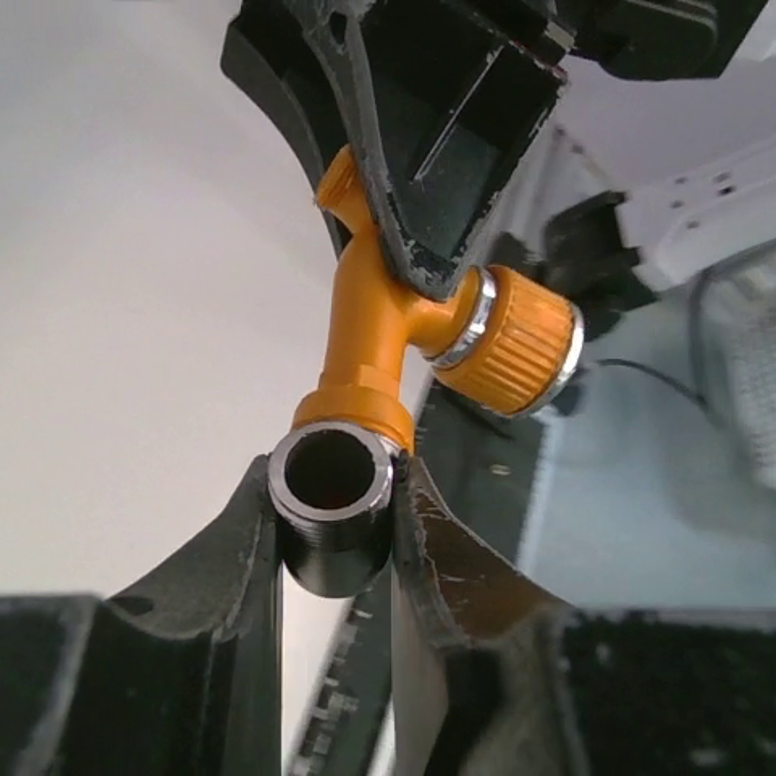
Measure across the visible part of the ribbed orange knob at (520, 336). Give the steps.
Real size ≈ 3.6 cm
Edges: (485, 404), (545, 289)
Size in the image = √((545 − 485)² + (404 − 289)²) = 130 px
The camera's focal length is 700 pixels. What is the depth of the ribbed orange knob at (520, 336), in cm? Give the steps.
Depth = focal length × real size ÷ size in the image = 700 × 3.6 ÷ 130 = 19.4 cm
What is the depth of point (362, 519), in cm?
12.0
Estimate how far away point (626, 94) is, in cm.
72.5
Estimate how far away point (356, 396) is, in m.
0.15
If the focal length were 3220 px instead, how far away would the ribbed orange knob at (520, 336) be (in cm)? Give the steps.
Depth = focal length × real size ÷ size in the image = 3220 × 3.6 ÷ 130 = 89.2 cm
